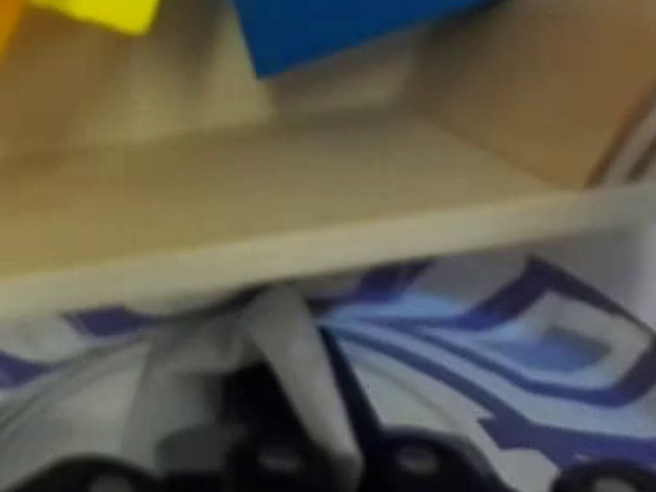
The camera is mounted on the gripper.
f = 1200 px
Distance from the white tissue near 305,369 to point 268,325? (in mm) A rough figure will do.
12 millimeters.
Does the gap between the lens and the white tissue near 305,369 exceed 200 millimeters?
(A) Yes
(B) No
B
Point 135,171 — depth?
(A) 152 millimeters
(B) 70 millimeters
A
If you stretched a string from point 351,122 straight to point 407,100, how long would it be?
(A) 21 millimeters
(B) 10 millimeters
B
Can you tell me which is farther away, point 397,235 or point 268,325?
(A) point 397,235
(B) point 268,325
B
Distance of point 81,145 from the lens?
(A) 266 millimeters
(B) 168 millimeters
B
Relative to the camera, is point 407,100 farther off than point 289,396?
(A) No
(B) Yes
B
